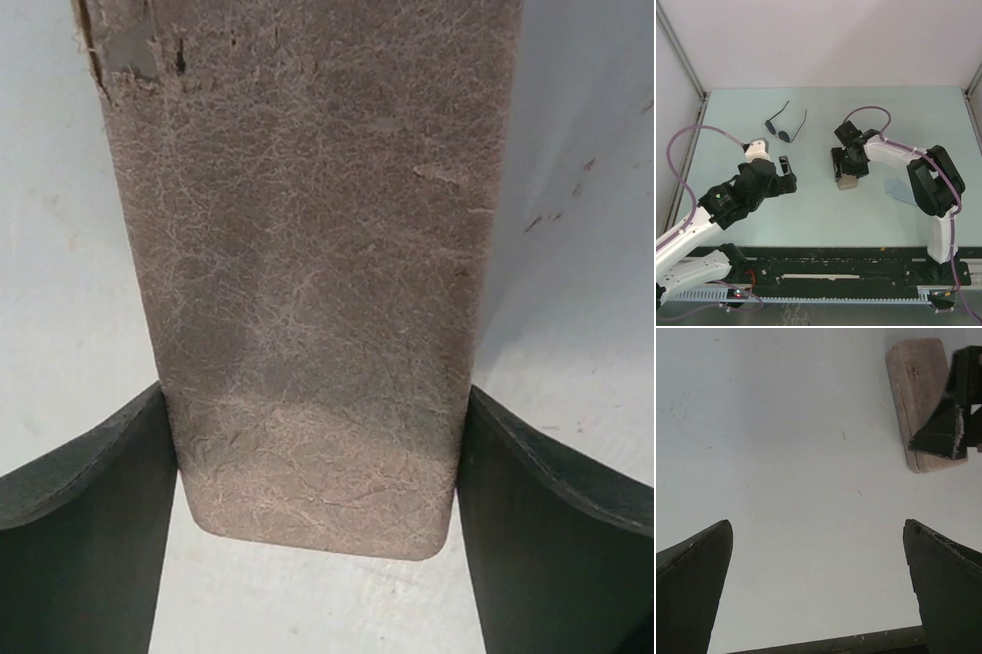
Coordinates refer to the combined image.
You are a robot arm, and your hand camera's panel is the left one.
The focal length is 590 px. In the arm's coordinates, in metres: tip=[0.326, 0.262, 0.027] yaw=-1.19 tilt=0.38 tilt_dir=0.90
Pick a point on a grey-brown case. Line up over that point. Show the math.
Grey-brown case: pixel (313, 272)
Going straight down, the gripper lands at: (317, 393)
Error right in the image ≈ 0.005 m
Error up in the image ≈ 0.047 m
Image right, in the arm's axes = (cos(yaw), sin(yaw)) = (cos(-1.19), sin(-1.19)) = (0.372, -0.928)
Image up, in the arm's axes = (-sin(yaw), cos(yaw)) = (0.928, 0.372)
Move = error right × image right + error up × image up = 0.005 × (0.372, -0.928) + 0.047 × (0.928, 0.372) = (0.045, 0.013) m
Goal = tip + move = (0.326, 0.262) + (0.045, 0.013) = (0.371, 0.275) m
Distance to move = √(0.045² + 0.013²) = 0.047 m
Already lined up (within 0.02 m)? 0.047 ≥ 0.02, so no
